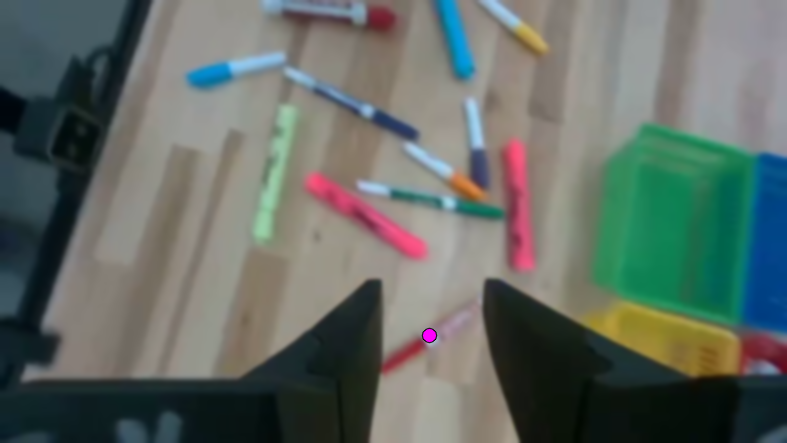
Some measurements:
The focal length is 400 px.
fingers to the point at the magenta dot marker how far 25.3 cm.
